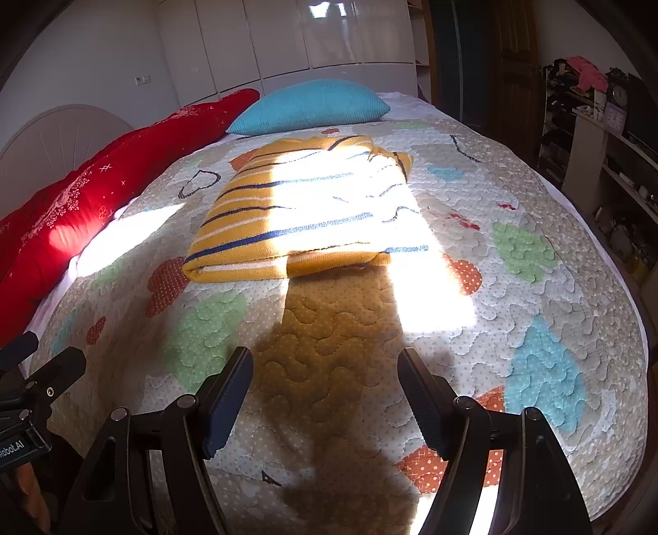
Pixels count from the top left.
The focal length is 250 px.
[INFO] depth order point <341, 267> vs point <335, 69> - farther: point <335, 69>
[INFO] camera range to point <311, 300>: 201 millimeters
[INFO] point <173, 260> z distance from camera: 279 millimeters
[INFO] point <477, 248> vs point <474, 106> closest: point <477, 248>
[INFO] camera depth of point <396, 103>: 796 millimeters
